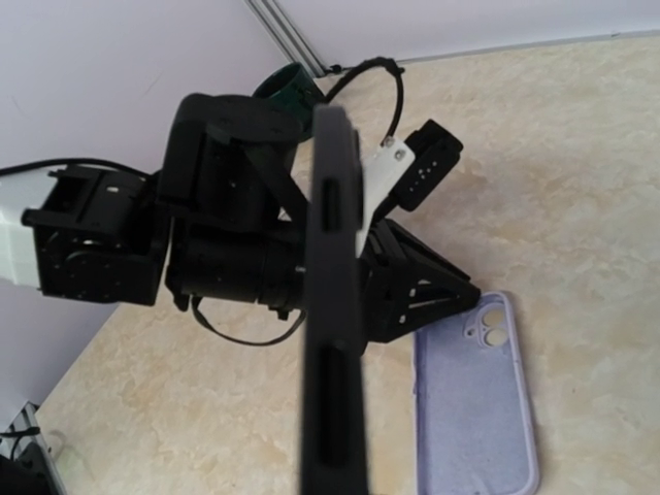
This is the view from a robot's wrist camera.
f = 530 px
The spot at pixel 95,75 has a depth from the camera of 28.2 inches.
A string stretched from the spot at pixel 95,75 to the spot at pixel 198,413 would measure 20.5 inches.
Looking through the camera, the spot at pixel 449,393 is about 13.6 inches away.
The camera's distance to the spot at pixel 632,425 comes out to 10.2 inches.
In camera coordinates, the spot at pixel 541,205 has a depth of 16.1 inches.
